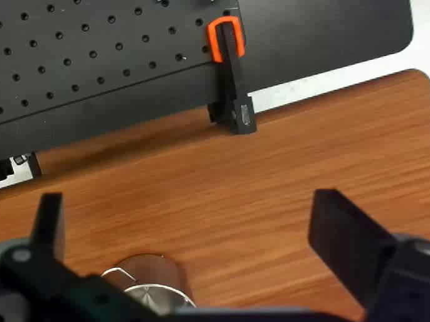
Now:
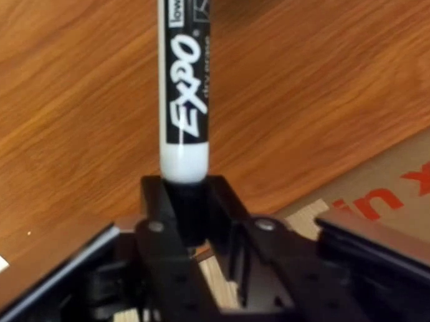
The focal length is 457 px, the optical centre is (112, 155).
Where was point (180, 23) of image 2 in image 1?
out of view
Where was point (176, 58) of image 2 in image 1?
out of view
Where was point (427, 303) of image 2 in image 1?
on the gripper
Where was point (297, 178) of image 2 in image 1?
out of view
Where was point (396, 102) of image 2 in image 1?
out of view
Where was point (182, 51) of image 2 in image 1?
out of view
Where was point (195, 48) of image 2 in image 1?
out of view
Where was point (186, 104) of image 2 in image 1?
out of view
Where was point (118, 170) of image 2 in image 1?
out of view
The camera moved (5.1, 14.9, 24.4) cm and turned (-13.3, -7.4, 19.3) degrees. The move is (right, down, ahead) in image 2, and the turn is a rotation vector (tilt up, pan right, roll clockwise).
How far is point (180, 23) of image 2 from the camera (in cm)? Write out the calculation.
In image 1: out of view, so can't triangulate
Estimated depth: about 14.6 cm
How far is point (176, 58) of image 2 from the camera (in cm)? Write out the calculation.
In image 1: out of view, so can't triangulate
Estimated depth: about 14.8 cm
